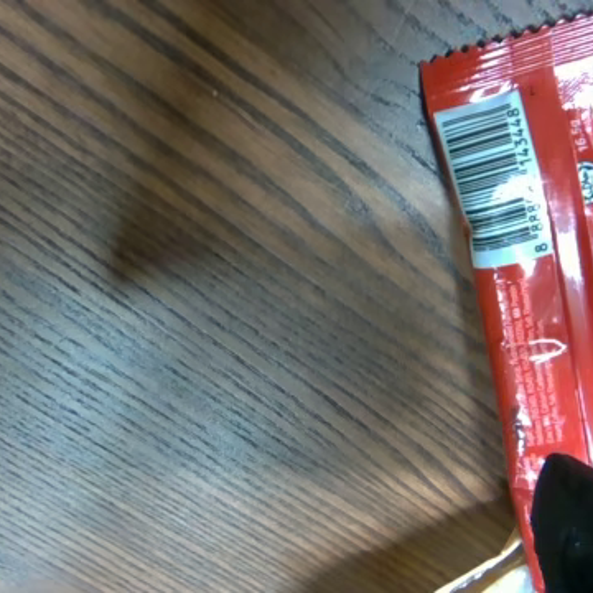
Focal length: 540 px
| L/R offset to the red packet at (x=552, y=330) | Right 3 in |
